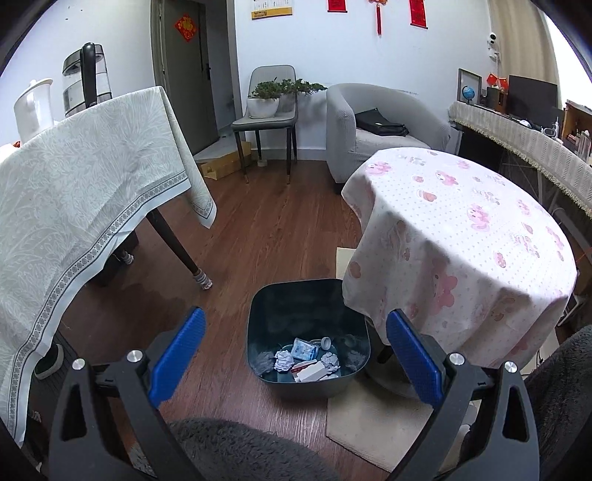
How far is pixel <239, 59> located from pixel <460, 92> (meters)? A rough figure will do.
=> The distance is about 1.79 m.
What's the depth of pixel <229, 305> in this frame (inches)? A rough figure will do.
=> About 31 in from the camera.
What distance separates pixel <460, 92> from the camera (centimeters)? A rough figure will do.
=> Somewhere near 112 cm.
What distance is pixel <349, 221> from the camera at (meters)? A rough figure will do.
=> Pixel <349, 221> sits about 1.13 m away.
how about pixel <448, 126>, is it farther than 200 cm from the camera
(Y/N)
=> N
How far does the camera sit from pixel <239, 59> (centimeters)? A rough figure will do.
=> About 132 cm.
